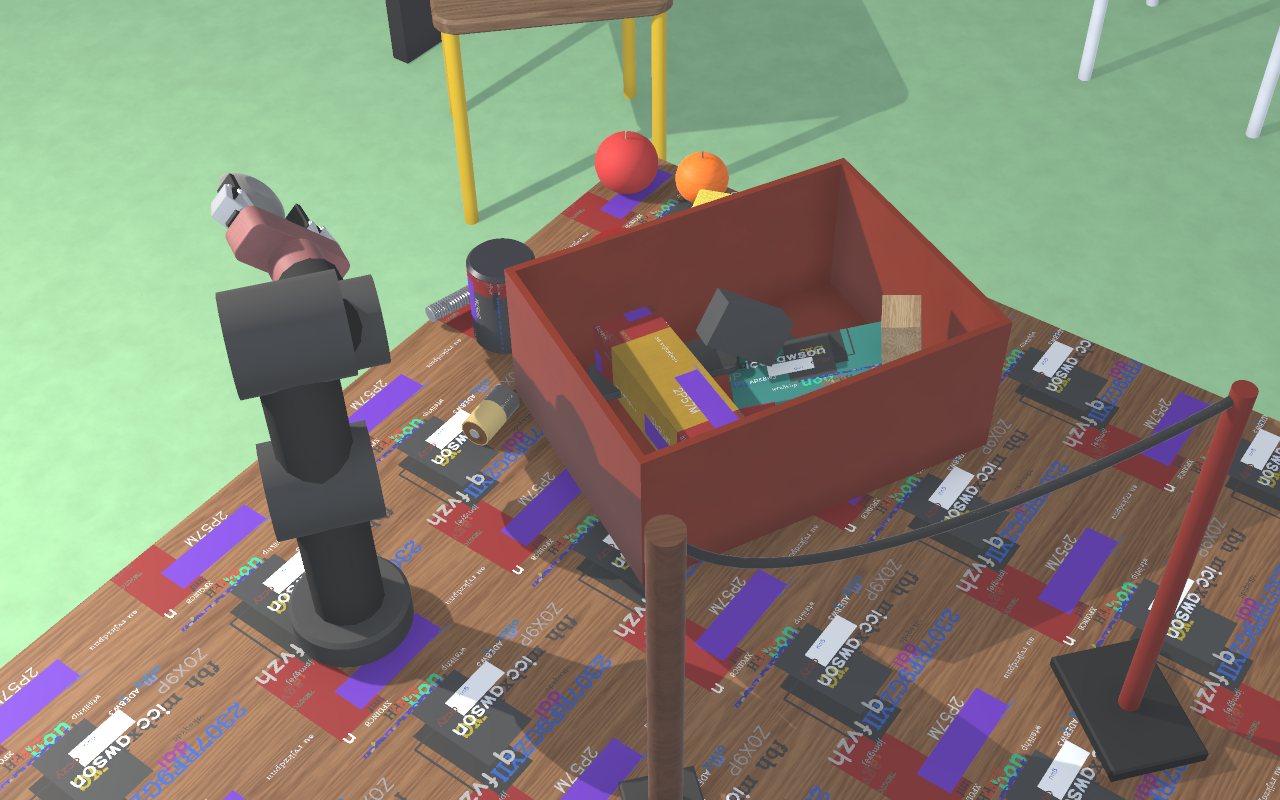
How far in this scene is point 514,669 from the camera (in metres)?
1.40

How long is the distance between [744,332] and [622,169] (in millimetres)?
398

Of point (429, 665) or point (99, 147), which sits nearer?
point (429, 665)

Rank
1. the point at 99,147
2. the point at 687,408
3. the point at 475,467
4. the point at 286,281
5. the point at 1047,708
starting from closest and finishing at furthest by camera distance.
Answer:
the point at 286,281 < the point at 1047,708 < the point at 687,408 < the point at 475,467 < the point at 99,147

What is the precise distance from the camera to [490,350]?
169.9 centimetres

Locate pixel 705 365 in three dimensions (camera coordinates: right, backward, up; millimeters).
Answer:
(67, -1578, 35)

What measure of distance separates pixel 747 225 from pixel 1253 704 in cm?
68.9

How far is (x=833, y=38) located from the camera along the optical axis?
353.9 centimetres

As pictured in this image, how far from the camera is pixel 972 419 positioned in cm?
155.4

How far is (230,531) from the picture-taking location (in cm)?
152.5

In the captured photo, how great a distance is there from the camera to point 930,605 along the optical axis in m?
1.45

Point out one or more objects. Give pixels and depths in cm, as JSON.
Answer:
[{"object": "block", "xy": [900, 326], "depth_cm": 150.8}]

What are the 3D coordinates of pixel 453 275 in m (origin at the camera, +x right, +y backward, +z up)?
(-0.358, -2.959, 0.239)

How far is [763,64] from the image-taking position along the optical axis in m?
3.47

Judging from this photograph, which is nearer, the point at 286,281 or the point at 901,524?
the point at 286,281

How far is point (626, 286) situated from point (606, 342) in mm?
90

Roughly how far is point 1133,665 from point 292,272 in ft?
2.75

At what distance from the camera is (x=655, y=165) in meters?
1.88
